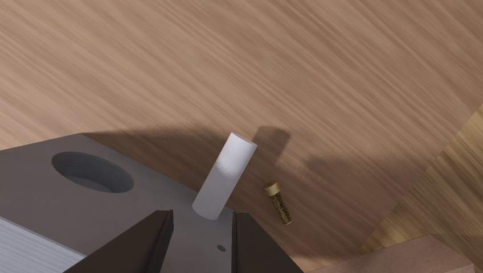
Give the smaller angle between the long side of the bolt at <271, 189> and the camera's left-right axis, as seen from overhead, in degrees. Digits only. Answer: 64
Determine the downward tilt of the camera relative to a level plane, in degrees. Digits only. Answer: 82
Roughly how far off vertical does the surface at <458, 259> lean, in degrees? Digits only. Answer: 0
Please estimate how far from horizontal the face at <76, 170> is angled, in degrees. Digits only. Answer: 44
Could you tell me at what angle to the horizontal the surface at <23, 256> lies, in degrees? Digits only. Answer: 0
